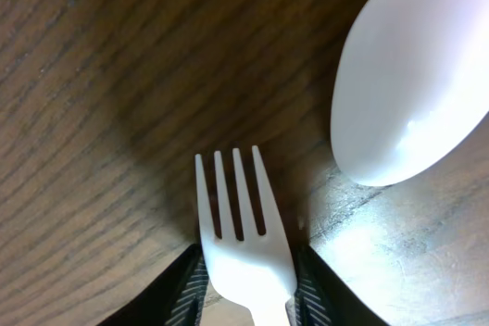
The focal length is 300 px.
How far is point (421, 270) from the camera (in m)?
0.094
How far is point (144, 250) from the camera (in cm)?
9.8
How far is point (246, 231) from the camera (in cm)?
8.4
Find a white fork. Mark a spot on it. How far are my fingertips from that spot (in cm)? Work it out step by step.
Where the fingertips would meet: at (248, 268), depth ~ 9.5 cm
White fork: at (250, 269), depth ~ 8.5 cm
Forward = object depth - fingertip depth = 8.5 - 9.5 = -1.0 cm
Right of the fingertips ~ 0.1 cm
Down from the fingertips ~ -0.3 cm
Distance = sqrt(forward**2 + right**2 + down**2) = sqrt((-1.0)**2 + 0.1**2 + (-0.3)**2) = 1.0 cm
